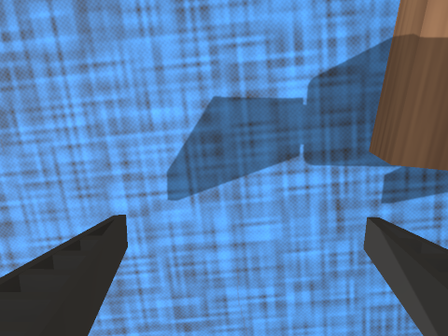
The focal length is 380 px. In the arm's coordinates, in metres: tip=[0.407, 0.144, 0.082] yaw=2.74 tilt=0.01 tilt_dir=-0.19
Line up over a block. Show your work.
Block: pixel (440, 81)
Spot straight below the gripper: (242, 203)
Error right in the image ≈ 0.065 m
Error up in the image ≈ 0.052 m
Image right, in the arm's axes = (cos(yaw), sin(yaw)) = (cos(2.74), sin(2.74)) = (-0.920, 0.391)
Image up, in the arm's axes = (-sin(yaw), cos(yaw)) = (-0.391, -0.920)
Move = error right × image right + error up × image up = 0.065 × (-0.920, 0.391) + 0.052 × (-0.391, -0.920) = (-0.080, -0.022) m
Target = tip + move = (0.407, 0.144) + (-0.080, -0.022) = (0.327, 0.122) m
Length of the move = √((-0.080)² + (-0.022)²) = 0.083 m
Lined up already (within 0.02 m)? 0.083 ≥ 0.02, so no
